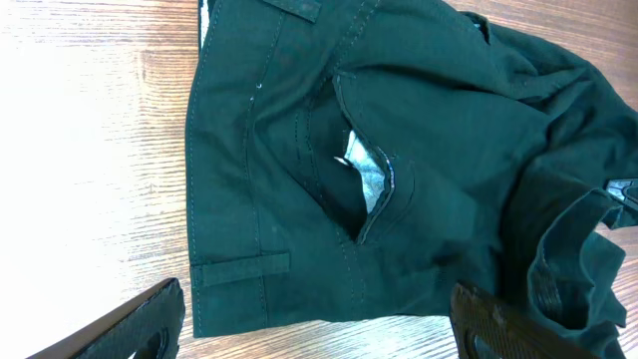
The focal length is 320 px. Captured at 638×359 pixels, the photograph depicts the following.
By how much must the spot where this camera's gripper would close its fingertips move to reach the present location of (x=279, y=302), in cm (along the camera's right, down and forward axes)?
(-2.1, 3.3, 8.0)

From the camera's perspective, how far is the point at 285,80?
187 mm

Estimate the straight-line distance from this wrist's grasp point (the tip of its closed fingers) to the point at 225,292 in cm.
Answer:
8.5

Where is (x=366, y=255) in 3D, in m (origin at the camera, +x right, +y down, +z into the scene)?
(0.029, 0.047, 0.202)

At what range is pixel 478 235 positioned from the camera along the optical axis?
25.3cm

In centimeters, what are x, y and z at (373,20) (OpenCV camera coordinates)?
(3.4, -10.0, 20.2)

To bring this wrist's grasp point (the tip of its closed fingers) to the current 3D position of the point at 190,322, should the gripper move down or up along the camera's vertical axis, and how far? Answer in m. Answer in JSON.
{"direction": "down", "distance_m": 0.050}

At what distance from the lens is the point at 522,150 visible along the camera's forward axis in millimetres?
279

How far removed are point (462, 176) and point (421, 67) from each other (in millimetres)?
90

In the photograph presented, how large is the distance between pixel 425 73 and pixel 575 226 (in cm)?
16.2

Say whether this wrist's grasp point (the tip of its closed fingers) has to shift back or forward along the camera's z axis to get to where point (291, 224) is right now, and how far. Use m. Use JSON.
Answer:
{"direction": "forward", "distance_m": 0.086}

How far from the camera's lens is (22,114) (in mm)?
159

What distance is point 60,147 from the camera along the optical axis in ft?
0.541

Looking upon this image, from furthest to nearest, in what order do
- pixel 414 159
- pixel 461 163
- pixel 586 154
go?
pixel 586 154, pixel 461 163, pixel 414 159

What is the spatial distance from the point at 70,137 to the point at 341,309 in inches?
6.88

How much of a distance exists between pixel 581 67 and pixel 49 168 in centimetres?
41.3

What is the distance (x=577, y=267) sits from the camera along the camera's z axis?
0.761 ft

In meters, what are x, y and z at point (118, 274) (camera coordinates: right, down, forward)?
(-0.110, 0.051, 0.175)

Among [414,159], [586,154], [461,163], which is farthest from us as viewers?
[586,154]

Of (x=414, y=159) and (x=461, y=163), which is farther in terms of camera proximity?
(x=461, y=163)

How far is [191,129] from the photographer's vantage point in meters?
0.167

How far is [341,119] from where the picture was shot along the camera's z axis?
209 mm

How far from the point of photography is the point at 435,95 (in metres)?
0.239

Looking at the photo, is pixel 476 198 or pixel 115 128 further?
pixel 476 198

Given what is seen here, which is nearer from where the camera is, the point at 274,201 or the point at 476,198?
the point at 274,201

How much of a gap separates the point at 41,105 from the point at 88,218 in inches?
2.43

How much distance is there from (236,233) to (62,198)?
92mm
